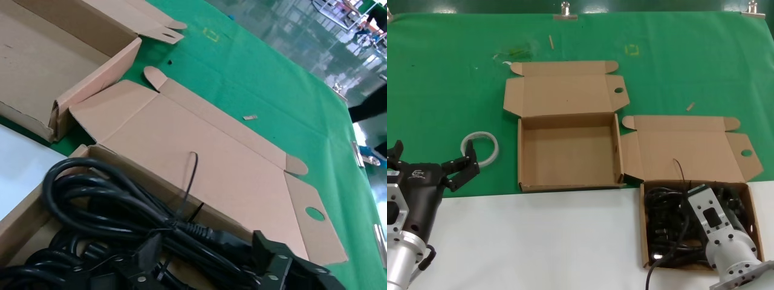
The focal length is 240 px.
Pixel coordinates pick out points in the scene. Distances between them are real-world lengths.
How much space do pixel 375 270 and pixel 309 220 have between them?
0.17 meters

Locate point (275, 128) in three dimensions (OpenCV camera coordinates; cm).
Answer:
(15.2, -3.4, 44.6)

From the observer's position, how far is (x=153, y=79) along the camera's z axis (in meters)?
0.36

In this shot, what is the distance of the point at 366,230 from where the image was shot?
39.6 centimetres

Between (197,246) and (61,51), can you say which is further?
(61,51)

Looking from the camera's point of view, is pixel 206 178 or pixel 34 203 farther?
pixel 206 178

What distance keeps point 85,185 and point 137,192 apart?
0.04 metres

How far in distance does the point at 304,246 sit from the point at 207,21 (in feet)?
1.75

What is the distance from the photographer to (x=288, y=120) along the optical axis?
48.6 cm

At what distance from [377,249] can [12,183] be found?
20.01 inches

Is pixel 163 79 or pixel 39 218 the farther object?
pixel 163 79

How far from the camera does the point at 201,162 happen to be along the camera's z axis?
269 millimetres

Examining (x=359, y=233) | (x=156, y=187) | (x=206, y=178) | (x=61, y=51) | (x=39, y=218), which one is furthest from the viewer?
(x=359, y=233)

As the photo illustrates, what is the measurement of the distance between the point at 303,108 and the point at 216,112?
0.27 metres

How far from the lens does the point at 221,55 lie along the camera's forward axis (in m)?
0.51

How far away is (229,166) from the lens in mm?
294

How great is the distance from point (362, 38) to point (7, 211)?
685.2 cm

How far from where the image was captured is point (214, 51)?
507 millimetres

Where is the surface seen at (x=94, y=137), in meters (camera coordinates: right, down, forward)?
(-0.089, -0.008, 0.209)

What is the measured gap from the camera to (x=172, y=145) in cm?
26.2

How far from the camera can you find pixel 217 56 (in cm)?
50.1

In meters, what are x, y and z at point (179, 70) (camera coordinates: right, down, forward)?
(-0.027, -0.133, 0.413)

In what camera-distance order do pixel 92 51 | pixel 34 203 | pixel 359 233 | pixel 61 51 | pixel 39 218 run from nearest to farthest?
1. pixel 34 203
2. pixel 39 218
3. pixel 61 51
4. pixel 92 51
5. pixel 359 233
